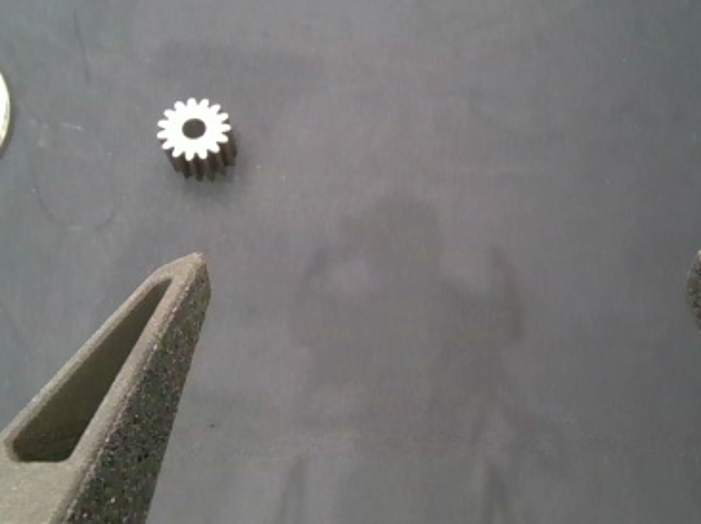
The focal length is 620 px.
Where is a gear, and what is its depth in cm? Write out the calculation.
Location: (198, 136)
Edges: (182, 102), (213, 174)
Apparent size = √((213 - 182)² + (174 - 102)²) = 78 px
Real size ≈ 4.6 cm
Distance from the camera = focal length × real size / apparent size = 620 × 4.6 / 78 = 36.6 cm
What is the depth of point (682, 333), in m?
0.38
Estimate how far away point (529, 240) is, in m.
0.39
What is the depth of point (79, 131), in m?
0.39
